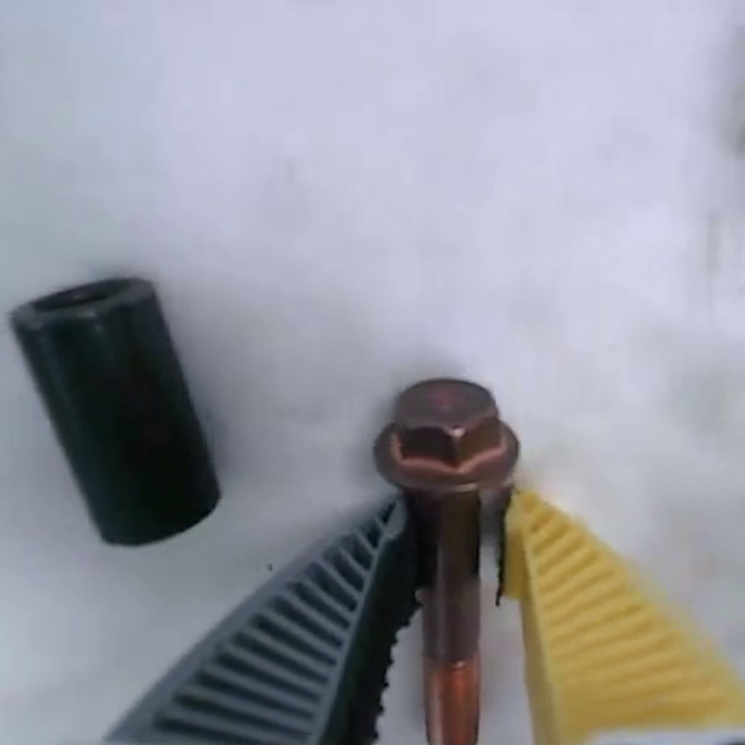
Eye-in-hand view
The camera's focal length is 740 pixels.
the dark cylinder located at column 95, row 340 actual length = 3.9 cm
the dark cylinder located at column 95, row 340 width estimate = 1.9 cm
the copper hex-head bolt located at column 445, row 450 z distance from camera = 10.5 cm
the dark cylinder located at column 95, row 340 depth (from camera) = 10.2 cm
